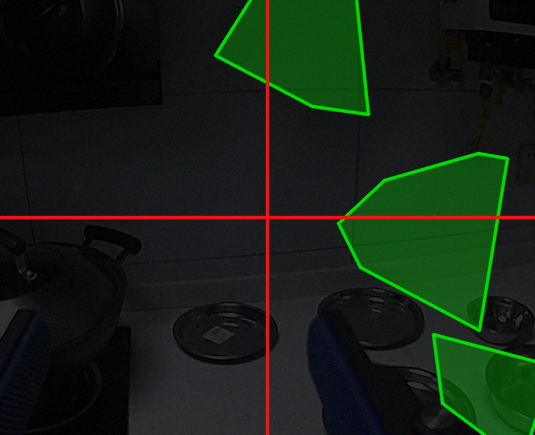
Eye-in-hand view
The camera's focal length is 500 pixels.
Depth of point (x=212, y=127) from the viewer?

769 mm

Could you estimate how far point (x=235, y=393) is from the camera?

640 mm

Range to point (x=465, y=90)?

850 mm

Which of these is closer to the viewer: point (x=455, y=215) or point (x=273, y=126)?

point (x=273, y=126)

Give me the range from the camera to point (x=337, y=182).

849 mm

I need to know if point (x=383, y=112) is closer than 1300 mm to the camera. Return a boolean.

true

